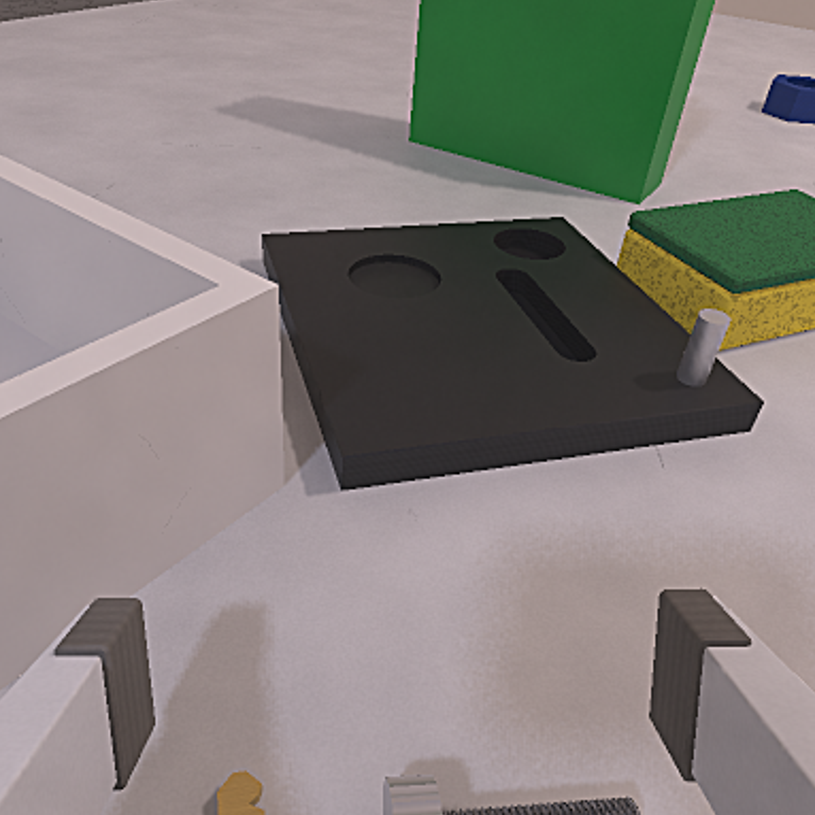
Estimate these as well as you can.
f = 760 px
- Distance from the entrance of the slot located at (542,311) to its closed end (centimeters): 1 cm
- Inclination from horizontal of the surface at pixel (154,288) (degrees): 90°
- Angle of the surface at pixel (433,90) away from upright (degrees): 0°
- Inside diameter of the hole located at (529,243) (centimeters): 3 cm
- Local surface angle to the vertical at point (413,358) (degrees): 90°
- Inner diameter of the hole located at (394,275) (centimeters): 3 cm
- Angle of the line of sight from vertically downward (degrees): 54°
